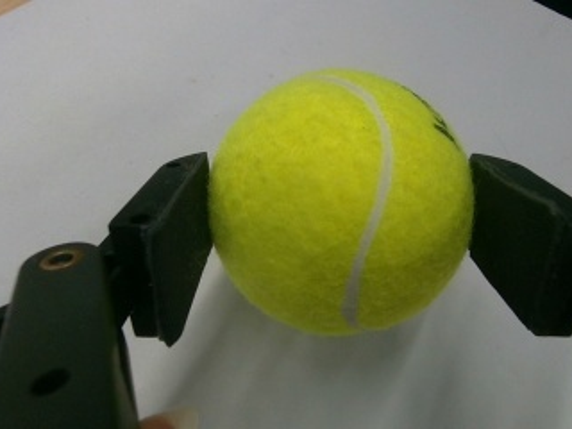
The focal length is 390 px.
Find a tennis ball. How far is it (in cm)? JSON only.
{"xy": [340, 193], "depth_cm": 6.6}
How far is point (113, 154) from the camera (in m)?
0.148
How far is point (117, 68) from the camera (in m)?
0.170
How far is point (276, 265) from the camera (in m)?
0.072
